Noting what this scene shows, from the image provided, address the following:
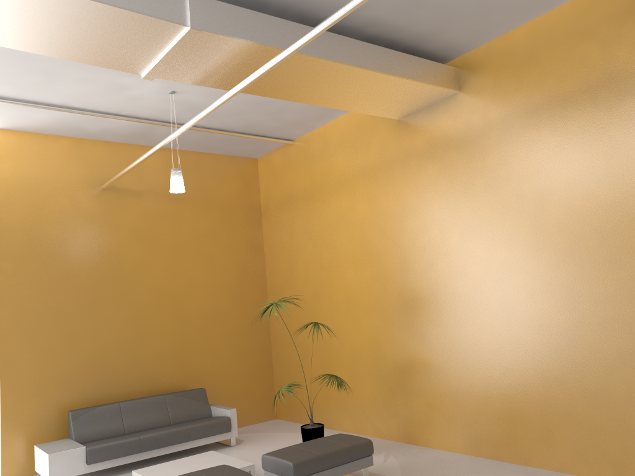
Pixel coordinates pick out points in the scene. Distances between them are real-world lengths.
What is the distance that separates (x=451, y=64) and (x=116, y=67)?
3.73m

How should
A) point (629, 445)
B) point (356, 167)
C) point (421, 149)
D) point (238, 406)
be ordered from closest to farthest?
point (629, 445), point (421, 149), point (356, 167), point (238, 406)

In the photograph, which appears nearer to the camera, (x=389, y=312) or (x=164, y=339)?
(x=389, y=312)

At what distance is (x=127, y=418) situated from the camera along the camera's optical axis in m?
7.31

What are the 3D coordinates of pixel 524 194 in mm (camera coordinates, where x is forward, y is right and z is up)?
(5666, 2131, 450)

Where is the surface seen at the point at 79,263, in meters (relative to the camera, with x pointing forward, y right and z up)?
(7.66, -3.32, -0.36)

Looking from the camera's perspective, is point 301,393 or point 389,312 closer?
point 389,312

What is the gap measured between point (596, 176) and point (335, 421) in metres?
4.95

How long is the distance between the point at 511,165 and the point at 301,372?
470 cm

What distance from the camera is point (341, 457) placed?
17.5ft

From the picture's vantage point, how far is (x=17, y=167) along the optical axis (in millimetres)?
7359

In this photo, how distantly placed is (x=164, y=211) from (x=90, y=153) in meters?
1.36

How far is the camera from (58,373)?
7285mm

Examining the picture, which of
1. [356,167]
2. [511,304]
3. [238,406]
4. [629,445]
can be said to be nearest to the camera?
[629,445]

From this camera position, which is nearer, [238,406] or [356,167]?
[356,167]

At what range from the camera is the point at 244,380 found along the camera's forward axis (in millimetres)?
8942

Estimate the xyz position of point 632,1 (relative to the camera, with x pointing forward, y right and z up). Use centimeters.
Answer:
(486, 278, 209)

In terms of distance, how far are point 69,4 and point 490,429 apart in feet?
18.3

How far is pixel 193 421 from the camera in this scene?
7.45m

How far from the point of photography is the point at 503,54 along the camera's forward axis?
5.87 metres

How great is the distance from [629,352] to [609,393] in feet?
1.43

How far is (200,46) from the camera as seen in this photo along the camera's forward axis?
180 inches

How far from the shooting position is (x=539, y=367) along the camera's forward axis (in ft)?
18.1
